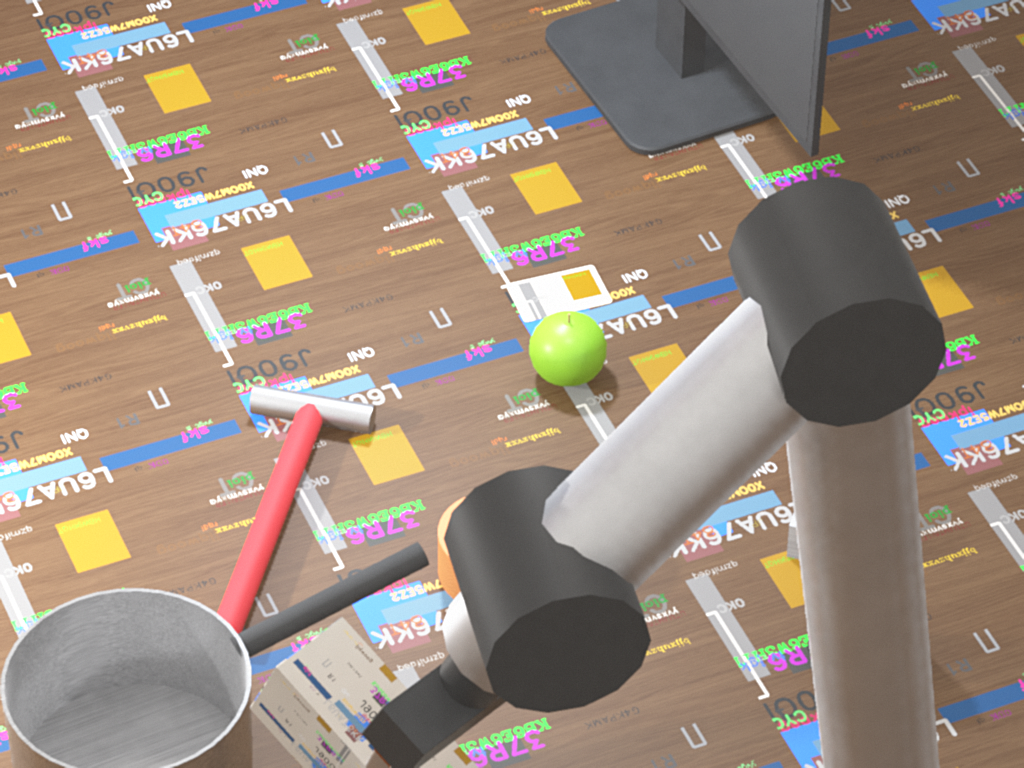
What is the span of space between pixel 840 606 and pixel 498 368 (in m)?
0.929

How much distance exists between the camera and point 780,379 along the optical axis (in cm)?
247.3

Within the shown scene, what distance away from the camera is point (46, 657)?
10.520 feet

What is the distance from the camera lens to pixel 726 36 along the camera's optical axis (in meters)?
3.686

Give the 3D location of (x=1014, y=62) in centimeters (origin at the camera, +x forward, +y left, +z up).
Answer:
(388.1, -49.7, 31.8)

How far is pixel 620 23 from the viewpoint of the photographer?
3903mm

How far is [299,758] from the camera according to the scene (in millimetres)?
2750

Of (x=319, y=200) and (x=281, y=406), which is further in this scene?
(x=319, y=200)

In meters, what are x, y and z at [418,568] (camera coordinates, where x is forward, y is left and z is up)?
(3.199, 0.076, -0.150)

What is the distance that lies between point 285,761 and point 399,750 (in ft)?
2.047

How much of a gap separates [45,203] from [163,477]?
387mm

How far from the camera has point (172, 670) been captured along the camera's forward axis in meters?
3.259

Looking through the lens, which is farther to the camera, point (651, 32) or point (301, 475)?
point (651, 32)

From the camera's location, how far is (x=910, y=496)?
2625mm

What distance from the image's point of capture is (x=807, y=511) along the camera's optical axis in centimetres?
262.4

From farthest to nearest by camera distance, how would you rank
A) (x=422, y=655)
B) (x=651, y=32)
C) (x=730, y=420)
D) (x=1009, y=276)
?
(x=651, y=32), (x=1009, y=276), (x=422, y=655), (x=730, y=420)

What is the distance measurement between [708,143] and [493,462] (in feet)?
1.582

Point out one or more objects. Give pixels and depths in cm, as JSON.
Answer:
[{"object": "pot", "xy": [153, 675], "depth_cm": 326.8}, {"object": "card", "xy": [559, 293], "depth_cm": 363.1}]
